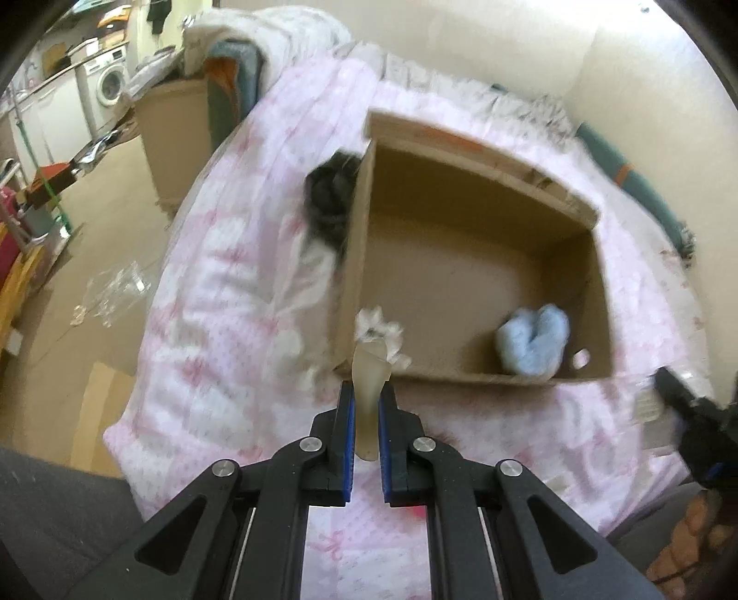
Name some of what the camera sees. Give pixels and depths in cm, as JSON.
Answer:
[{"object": "white frilly scrunchie", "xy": [382, 325], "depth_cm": 25.9}, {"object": "pink bedspread", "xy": [221, 323], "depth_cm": 23.3}, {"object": "dark grey garment", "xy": [330, 194], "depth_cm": 31.4}, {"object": "open cardboard box", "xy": [479, 249], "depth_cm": 32.6}]

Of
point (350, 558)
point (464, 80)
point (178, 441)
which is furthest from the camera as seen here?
point (464, 80)

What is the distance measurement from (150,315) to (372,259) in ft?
0.858

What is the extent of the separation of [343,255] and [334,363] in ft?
0.432

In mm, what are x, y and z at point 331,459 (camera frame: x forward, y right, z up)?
(69, -9, -39)

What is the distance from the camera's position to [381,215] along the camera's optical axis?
0.309m

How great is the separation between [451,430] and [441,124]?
26.43 inches

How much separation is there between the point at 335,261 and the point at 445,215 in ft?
0.441

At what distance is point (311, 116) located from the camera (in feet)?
1.366

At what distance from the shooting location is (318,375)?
0.236 m

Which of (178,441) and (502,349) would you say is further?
(502,349)

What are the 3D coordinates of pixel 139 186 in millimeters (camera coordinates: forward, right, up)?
(972, -1129, 637)

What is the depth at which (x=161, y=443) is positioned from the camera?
0.568 feet

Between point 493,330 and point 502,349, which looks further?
point 493,330

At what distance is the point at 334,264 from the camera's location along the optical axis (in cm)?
30.5

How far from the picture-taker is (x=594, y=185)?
0.745m

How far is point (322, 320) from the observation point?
26.7cm

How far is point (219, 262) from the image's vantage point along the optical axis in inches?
10.51
